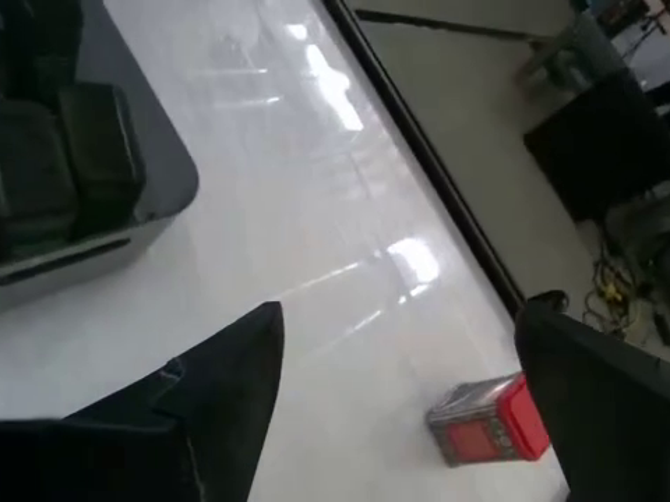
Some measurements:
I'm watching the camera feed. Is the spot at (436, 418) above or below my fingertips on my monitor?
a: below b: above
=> a
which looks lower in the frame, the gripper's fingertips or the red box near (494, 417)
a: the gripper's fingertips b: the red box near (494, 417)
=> b
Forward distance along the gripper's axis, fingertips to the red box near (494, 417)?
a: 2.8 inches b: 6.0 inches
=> b
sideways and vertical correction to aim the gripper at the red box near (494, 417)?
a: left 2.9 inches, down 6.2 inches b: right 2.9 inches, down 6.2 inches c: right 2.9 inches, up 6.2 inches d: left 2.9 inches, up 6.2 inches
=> b
